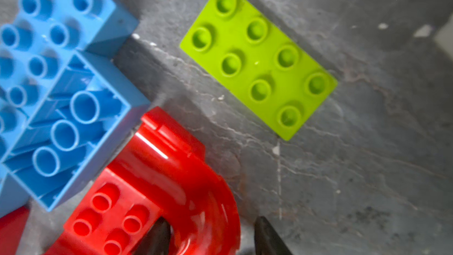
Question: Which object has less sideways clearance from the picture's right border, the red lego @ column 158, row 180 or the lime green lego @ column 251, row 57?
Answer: The lime green lego.

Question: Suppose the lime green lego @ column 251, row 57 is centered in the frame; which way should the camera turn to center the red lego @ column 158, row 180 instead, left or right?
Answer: Left.

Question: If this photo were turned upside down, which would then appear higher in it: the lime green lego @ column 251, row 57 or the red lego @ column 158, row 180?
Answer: The red lego.

